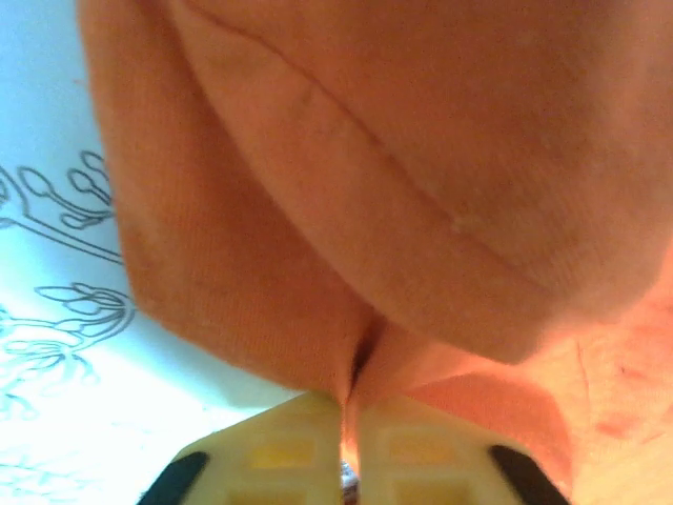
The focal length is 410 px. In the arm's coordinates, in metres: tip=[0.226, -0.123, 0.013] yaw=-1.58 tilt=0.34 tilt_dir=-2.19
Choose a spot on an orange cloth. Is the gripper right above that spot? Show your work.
Orange cloth: at (380, 197)
Going straight down, the gripper lands at: (346, 398)
Error right in the image ≈ 0.007 m
Error up in the image ≈ 0.051 m
Image right, in the arm's axes = (cos(yaw), sin(yaw)) = (cos(-1.58), sin(-1.58)) = (-0.009, -1.000)
Image up, in the arm's axes = (-sin(yaw), cos(yaw)) = (1.000, -0.009)
Move = error right × image right + error up × image up = 0.007 × (-0.009, -1.000) + 0.051 × (1.000, -0.009) = (0.051, -0.007) m
Target = tip + move = (0.226, -0.123) + (0.051, -0.007) = (0.277, -0.130) m
Distance to move = √(0.051² + (-0.007)²) = 0.051 m
Lined up (within 0.02 m)? 0.051 ≥ 0.02, so no
